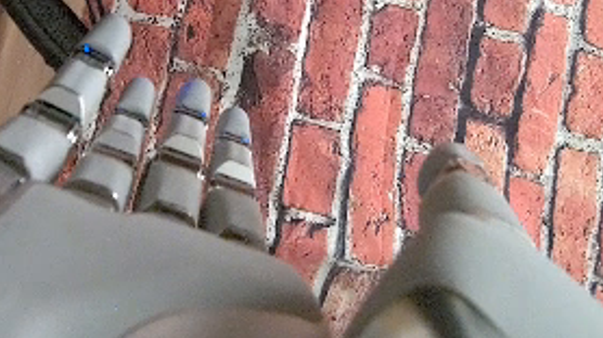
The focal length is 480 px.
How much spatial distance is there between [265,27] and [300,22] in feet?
0.132

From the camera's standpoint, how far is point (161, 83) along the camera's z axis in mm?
483

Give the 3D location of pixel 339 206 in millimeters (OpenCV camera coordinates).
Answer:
(36, 34, 530)

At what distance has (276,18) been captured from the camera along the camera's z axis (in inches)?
19.85

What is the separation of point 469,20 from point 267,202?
0.316 meters

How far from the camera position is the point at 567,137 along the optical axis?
640 millimetres

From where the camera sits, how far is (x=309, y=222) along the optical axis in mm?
516

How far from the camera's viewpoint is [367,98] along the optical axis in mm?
553

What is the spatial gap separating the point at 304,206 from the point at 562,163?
1.106 feet

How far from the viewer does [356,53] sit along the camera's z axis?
0.548m

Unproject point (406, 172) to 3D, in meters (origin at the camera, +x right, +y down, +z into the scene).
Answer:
(0.113, 0.000, 0.568)

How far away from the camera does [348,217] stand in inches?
20.93

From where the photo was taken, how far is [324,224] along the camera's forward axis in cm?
52.2

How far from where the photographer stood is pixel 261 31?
499 mm

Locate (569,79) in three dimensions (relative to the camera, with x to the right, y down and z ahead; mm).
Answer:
(320, -107, 633)
